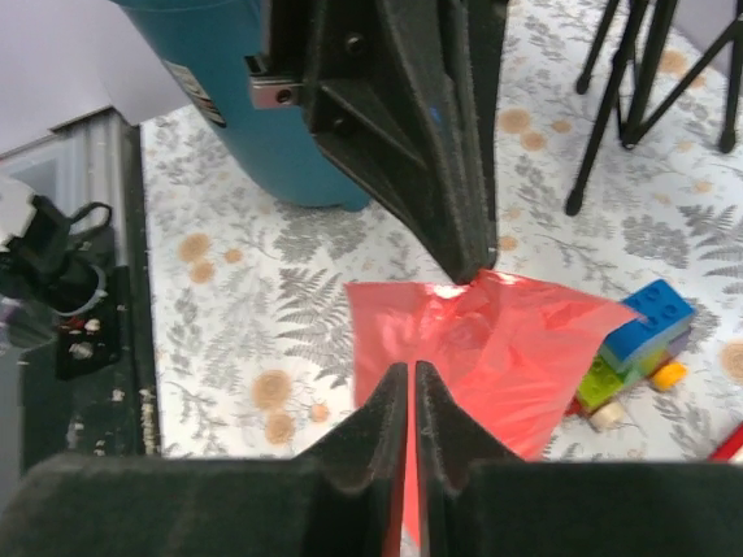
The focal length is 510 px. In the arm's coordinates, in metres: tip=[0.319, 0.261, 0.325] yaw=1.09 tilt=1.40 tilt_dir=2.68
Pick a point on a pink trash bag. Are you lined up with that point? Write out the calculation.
Pink trash bag: at (512, 342)
Where the gripper would land if lowered straight down: (468, 519)
Error right in the picture ≈ 0.031 m
Error up in the picture ≈ 0.017 m
Picture right, in the arm's axes = (cos(yaw), sin(yaw)) = (cos(1.09), sin(1.09)) = (0.462, 0.887)
Picture up, in the arm's axes = (-sin(yaw), cos(yaw)) = (-0.887, 0.462)
Move = error right × picture right + error up × picture up = 0.031 × (0.462, 0.887) + 0.017 × (-0.887, 0.462) = (-0.001, 0.035) m
New position = tip + move = (0.319, 0.261) + (-0.001, 0.035) = (0.318, 0.296) m
Distance to move = √((-0.001)² + 0.035²) = 0.035 m
Lined up (within 0.02 m)? 0.035 ≥ 0.02, so no
